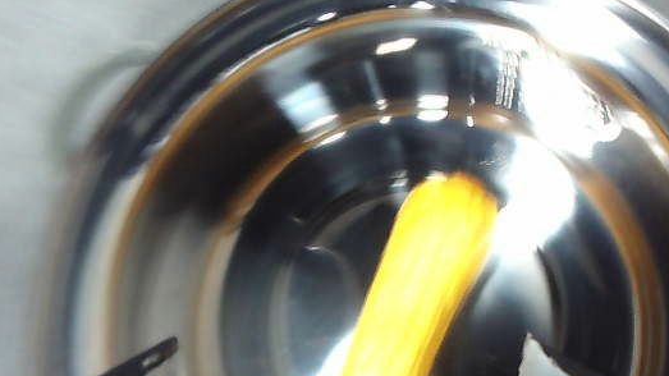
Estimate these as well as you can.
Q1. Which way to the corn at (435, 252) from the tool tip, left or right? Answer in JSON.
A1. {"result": "right"}

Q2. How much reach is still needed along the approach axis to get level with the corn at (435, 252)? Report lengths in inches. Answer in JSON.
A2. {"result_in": 4}

